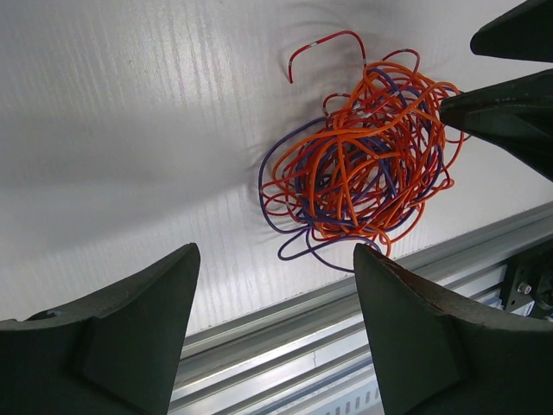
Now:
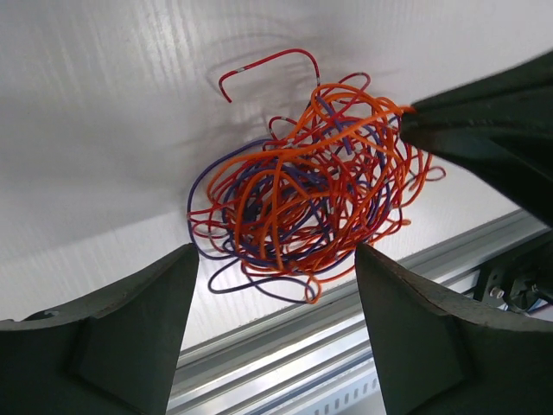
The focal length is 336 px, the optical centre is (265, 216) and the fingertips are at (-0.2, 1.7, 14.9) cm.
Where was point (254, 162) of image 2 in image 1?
[319, 134]
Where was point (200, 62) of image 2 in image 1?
[269, 47]
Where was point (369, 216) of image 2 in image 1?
[423, 176]
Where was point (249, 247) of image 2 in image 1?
[322, 212]
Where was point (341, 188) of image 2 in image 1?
[402, 149]
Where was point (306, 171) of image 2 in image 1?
[367, 138]
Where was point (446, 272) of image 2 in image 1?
[471, 266]
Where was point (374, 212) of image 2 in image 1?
[427, 171]
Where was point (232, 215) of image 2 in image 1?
[304, 185]
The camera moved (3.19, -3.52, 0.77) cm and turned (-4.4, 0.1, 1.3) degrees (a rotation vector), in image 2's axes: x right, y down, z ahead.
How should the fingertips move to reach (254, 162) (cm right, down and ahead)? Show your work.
Same point in image 1: (319, 134)
Lens distortion: small
Corrected for the turn = (319, 134) rotated by (4.4, -0.1, -1.3) degrees = (317, 105)
Shift in x = 317 - 254 = 63 px
Pixels from centre = 317 - 265 = 52 px
Depth = (focal length × move right - pixels from centre × move ahead) / shift = (336 × 3.19 - 52 × 0.77) / 63 = (1071.84 - 40.04) / 63 = 1031.8 / 63 = 16.4 cm
Right of the camera = (x - centre x) × depth / focal length = (254 - 265) × 16.4 / 336 = -0.5 cm
Down from the camera = (y - centre y) × depth / focal length = (162 - 216) × 16.4 / 336 = -2.6 cm
Offset = (right, down, depth) - fingertips = (-0.5, -2.6, 16.4) - (-0.2, 1.7, 14.9) = (-0.3, -4.3, 1.5) cm
Would the fingertips close on that exact spot? no
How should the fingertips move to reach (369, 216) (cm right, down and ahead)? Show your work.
Same point in image 1: (423, 176)
Lens distortion: small
Corrected for the turn = (423, 176) rotated by (4.4, -0.1, -1.3) degrees = (423, 146)
Shift in y = 146 - 216 = -70 px
Pixels from centre = 146 - 216 = -70 px
Depth = (focal length × move down - pixels from centre × move ahead) / shift = (336 × (-3.52) - (-70) × 0.77) / (-70) = (-1182.72 - (-53.9)) / (-70) = -1128.82 / (-70) = 16.1 cm
Right of the camera = (x - centre x) × depth / focal length = (369 - 265) × 16.1 / 336 = 5.0 cm
Down from the camera = (y - centre y) × depth / focal length = (216 - 216) × 16.1 / 336 = 0.0 cm
Offset = (right, down, depth) - fingertips = (5.0, 0.0, 16.1) - (-0.2, 1.7, 14.9) = (5.2, -1.7, 1.2) cm
Would the fingertips close on that exact spot? no
